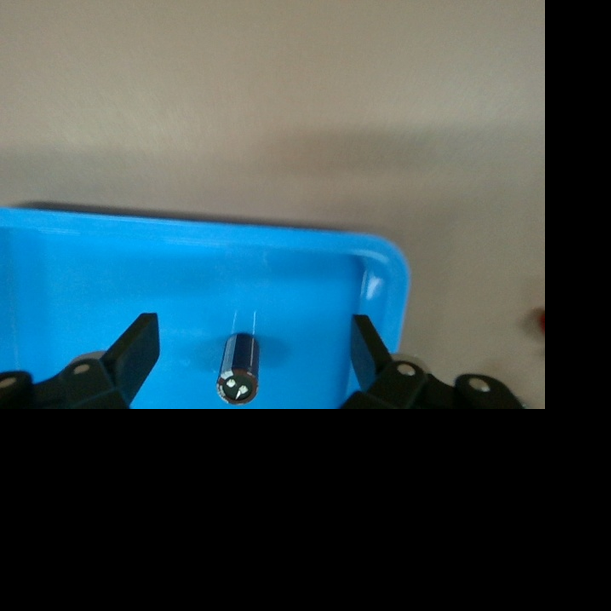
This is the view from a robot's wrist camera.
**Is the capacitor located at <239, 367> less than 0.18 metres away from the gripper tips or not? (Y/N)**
Y

